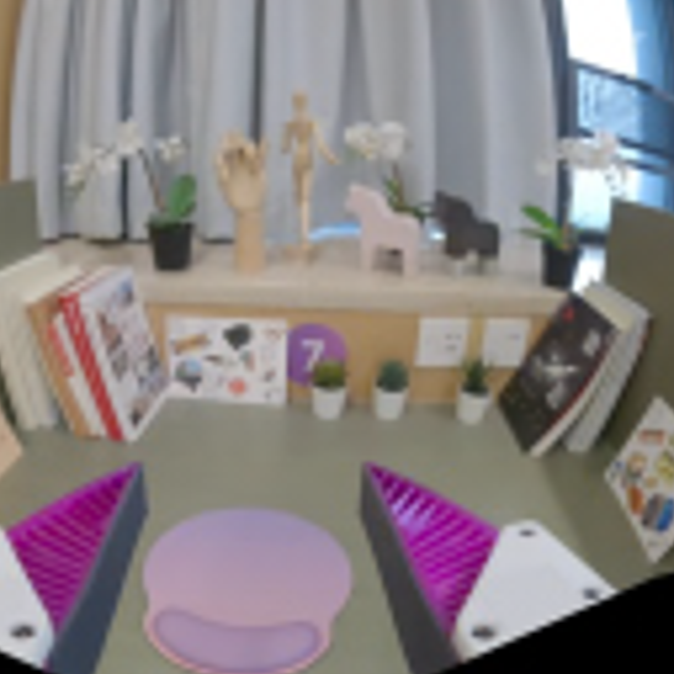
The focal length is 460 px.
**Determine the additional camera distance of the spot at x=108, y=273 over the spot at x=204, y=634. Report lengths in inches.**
12.2 in

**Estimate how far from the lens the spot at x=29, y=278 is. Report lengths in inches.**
24.5 in

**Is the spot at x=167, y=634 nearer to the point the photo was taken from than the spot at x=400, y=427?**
yes

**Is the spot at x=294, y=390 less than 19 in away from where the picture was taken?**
no

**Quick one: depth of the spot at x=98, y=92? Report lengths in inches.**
33.2 in

